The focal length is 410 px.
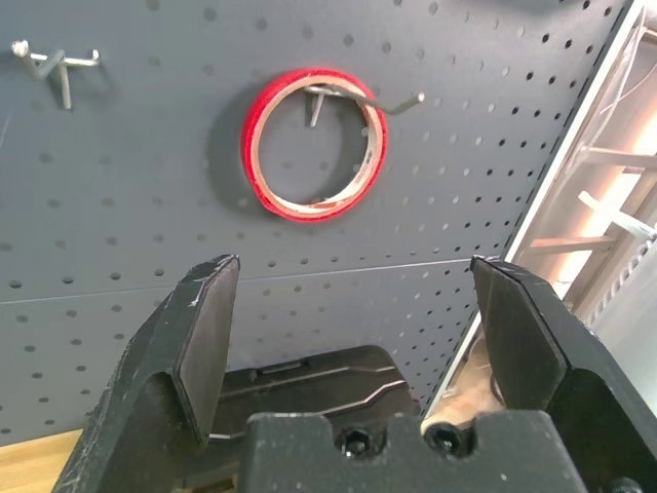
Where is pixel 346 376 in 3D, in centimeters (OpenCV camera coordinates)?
(1.7, 11.2, 34.6)

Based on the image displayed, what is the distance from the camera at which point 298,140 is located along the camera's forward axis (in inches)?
9.81

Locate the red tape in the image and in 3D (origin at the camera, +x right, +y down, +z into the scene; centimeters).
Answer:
[250,135], at (-4.1, -6.0, 22.4)

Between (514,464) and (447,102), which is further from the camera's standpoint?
(447,102)

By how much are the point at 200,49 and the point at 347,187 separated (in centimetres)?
12.1

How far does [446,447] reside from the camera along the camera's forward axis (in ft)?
0.197

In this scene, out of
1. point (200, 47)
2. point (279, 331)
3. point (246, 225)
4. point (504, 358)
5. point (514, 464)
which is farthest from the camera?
point (279, 331)

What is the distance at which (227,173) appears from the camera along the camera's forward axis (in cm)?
24.2

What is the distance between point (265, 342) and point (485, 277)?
24.2 centimetres

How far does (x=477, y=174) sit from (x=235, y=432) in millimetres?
269

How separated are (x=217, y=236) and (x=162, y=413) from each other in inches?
7.64

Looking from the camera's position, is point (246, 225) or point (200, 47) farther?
point (246, 225)

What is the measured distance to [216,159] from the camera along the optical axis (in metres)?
0.235

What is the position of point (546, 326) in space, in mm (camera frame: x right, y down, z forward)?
(48, 18, 88)

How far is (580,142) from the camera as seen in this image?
369 millimetres

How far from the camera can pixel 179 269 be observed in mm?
263

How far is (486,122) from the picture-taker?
305 mm

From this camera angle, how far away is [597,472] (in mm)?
73
